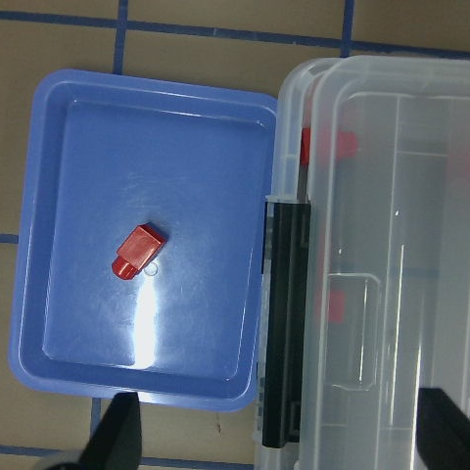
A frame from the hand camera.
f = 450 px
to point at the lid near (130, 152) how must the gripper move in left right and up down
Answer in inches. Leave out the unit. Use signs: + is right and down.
-5.1, -4.3
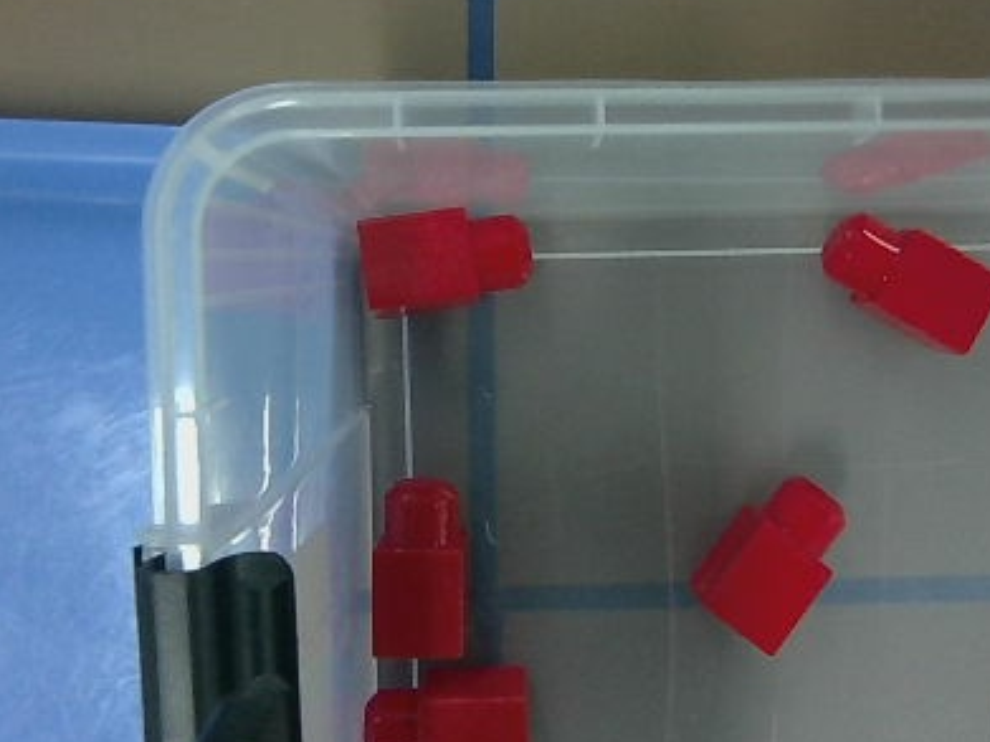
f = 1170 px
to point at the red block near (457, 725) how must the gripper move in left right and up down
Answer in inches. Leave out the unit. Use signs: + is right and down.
-1.7, 4.4
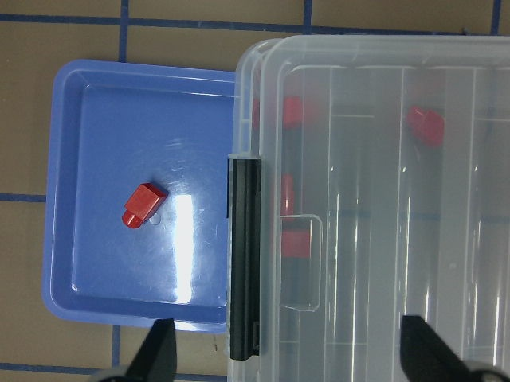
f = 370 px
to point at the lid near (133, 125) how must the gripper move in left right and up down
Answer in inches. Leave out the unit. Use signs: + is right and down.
-6.9, -4.2
